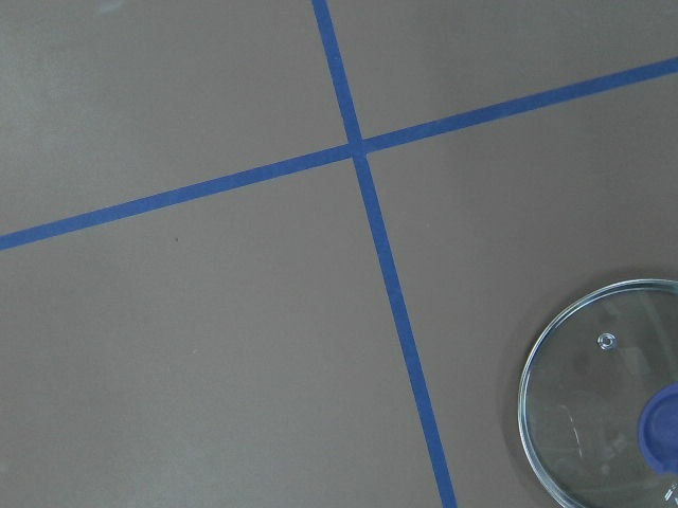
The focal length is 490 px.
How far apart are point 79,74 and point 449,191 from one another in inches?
10.85

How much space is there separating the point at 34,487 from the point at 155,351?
135mm

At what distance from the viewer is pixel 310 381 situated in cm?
34.8

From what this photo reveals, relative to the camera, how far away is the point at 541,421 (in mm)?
342

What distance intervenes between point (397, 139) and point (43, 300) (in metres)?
0.278

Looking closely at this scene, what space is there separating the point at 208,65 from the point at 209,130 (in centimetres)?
4.6

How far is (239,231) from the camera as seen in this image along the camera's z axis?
348 millimetres

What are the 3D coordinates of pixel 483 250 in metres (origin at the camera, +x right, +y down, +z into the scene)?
(0.101, -0.004, 0.343)

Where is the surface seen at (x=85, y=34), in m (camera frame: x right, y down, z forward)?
(-0.181, -0.159, 0.350)

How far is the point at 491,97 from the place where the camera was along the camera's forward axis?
341mm

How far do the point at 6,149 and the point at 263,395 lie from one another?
0.839ft

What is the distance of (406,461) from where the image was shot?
34.6 cm

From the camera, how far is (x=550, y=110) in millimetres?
340

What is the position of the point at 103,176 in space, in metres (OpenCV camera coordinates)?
(-0.168, -0.057, 0.351)

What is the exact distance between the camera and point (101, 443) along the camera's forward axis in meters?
0.353

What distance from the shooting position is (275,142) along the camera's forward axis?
0.346 metres

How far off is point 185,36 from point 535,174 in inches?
10.38

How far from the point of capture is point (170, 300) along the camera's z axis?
1.149ft
